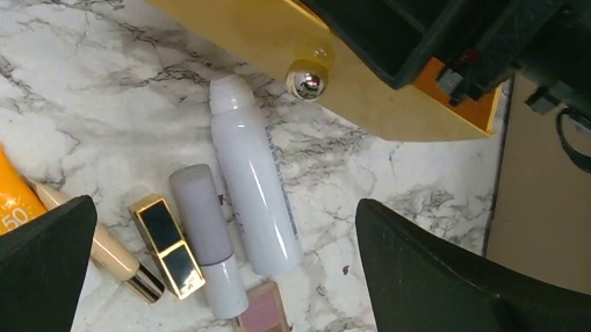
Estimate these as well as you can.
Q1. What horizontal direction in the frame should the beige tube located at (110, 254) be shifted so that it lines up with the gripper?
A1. Right.

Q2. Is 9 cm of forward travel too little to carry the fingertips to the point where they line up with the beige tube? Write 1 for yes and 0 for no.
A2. 0

